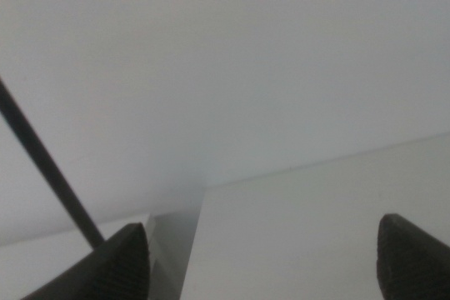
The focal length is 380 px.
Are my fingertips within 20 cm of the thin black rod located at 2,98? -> Nope
